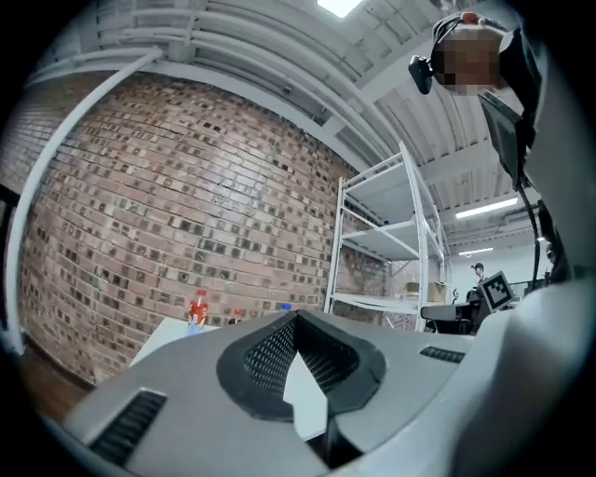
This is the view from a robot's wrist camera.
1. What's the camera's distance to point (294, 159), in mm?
1018 mm.
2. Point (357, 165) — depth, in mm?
1501 mm.
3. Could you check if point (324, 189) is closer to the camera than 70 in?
Yes.
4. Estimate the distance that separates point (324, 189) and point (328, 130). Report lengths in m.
0.805 m.
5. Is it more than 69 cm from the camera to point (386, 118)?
Yes.
